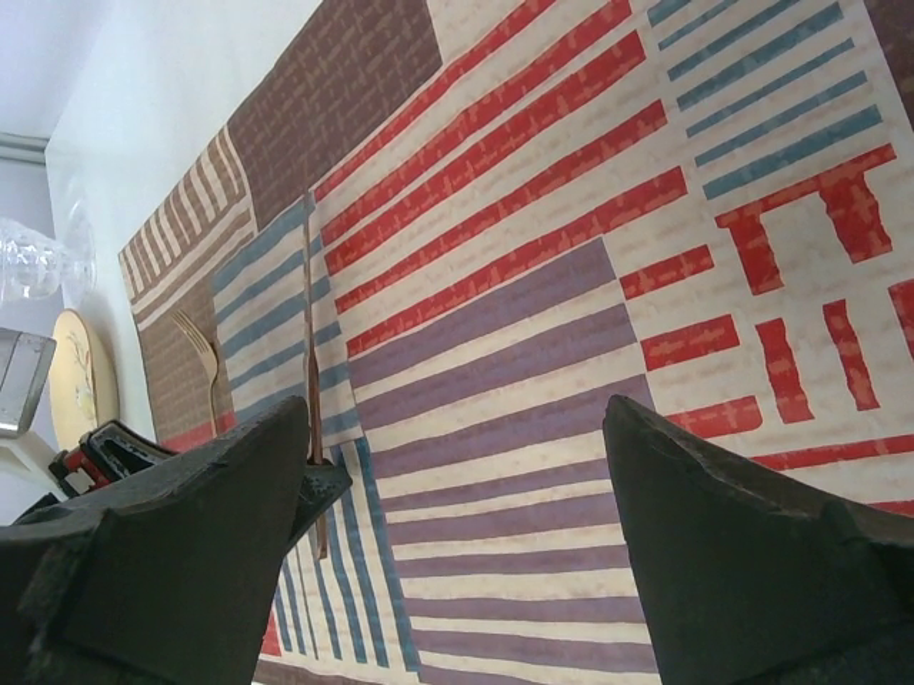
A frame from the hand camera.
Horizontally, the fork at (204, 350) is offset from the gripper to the left.
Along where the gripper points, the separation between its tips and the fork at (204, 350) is 188 mm.
